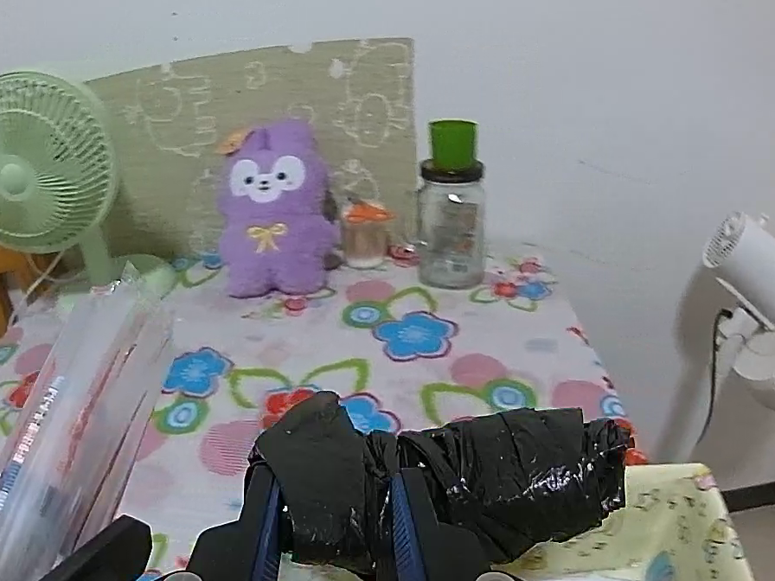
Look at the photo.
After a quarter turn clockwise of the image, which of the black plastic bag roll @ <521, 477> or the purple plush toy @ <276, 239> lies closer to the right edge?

the purple plush toy

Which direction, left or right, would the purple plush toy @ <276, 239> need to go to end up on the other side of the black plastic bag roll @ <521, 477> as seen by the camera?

right

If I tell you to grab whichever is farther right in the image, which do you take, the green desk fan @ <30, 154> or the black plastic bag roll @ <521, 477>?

the black plastic bag roll

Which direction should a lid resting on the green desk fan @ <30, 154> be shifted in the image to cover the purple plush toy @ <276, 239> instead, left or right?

right

